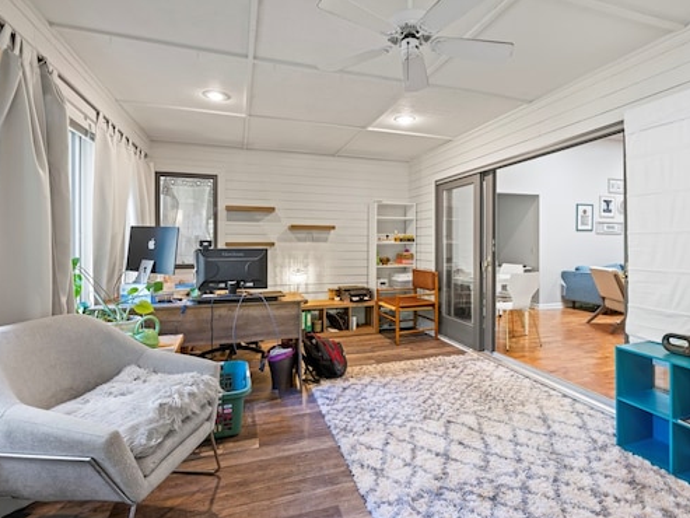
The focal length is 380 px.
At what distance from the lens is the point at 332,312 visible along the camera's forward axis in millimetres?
5441

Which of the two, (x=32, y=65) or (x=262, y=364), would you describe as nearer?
(x=32, y=65)

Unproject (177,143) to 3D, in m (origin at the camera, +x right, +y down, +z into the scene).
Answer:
(-2.06, -1.44, 4.88)

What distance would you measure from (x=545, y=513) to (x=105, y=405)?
203 cm

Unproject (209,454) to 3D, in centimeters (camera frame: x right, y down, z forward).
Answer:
(-80, 117, 239)

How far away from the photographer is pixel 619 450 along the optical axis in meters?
2.17

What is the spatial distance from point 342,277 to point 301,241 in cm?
78

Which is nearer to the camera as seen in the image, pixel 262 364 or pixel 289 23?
pixel 289 23

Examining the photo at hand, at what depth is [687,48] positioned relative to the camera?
6.79ft

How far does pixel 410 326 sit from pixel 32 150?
15.1 ft

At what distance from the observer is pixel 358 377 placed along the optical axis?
138 inches

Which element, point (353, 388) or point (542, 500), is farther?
point (353, 388)

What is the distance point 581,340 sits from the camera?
4500 mm

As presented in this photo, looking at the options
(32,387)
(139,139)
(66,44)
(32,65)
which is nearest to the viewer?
(32,387)

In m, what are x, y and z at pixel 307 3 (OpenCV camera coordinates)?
(-0.19, -1.36, 2.02)

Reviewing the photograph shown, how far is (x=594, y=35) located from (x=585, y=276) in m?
4.92

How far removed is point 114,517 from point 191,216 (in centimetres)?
367

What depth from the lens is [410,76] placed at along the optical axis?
2.09 metres

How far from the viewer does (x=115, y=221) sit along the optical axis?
3.34 meters

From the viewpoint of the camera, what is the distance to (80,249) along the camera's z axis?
318 cm

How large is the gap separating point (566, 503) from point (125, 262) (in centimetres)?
374

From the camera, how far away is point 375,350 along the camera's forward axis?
14.3 feet

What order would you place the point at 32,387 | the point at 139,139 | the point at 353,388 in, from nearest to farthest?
the point at 32,387
the point at 353,388
the point at 139,139
